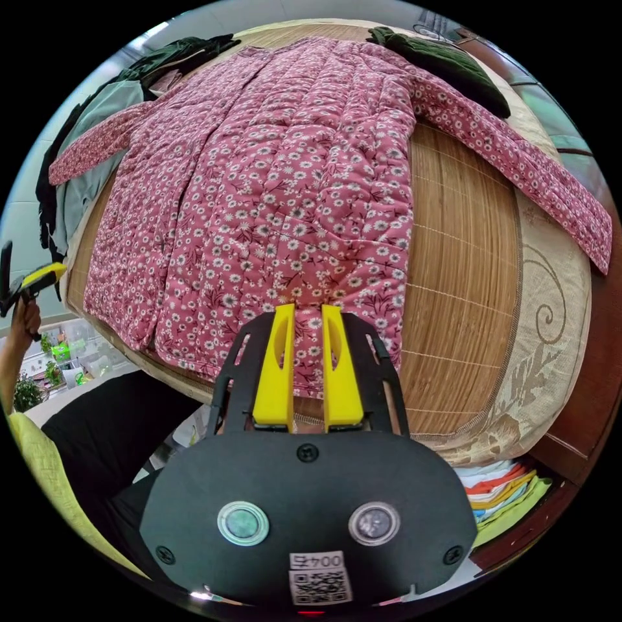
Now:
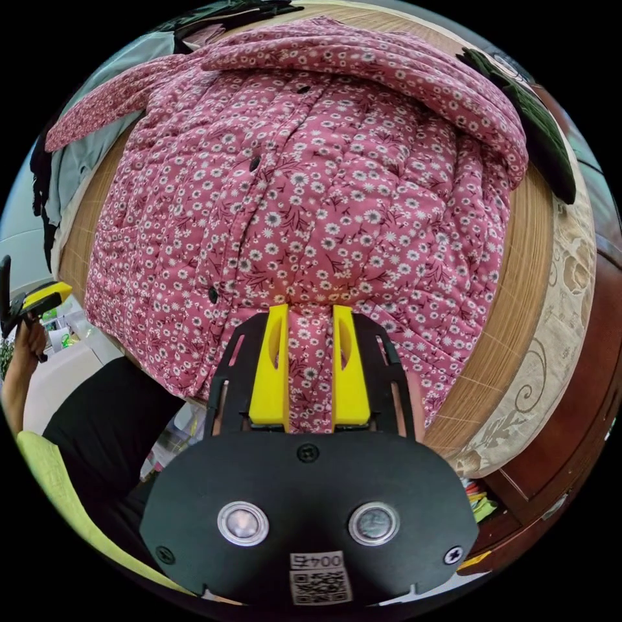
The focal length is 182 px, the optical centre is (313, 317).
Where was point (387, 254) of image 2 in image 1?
[280, 171]
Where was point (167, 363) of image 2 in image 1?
[133, 321]
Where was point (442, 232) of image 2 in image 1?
[333, 145]
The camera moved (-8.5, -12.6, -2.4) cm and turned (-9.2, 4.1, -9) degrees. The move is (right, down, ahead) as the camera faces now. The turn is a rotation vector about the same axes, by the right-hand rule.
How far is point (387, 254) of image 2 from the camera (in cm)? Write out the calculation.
Same point in image 1: (280, 171)
Lens distortion: too large to triangulate
Depth by eye ≈ 14.9 cm
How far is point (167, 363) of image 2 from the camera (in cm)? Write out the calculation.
Same point in image 1: (133, 321)
Lens distortion: too large to triangulate
Depth by eye ≈ 18.8 cm
